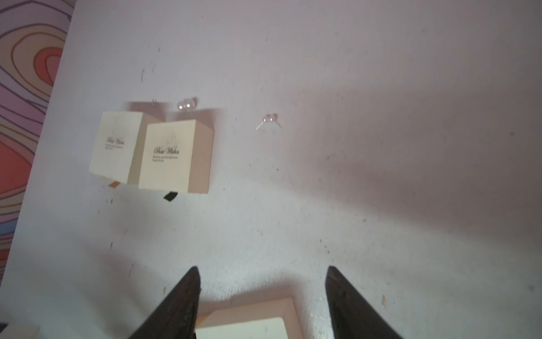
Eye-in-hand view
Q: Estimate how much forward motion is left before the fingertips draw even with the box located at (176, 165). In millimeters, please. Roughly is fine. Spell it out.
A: one hundred thirty-six millimetres
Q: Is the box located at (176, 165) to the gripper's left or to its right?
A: left
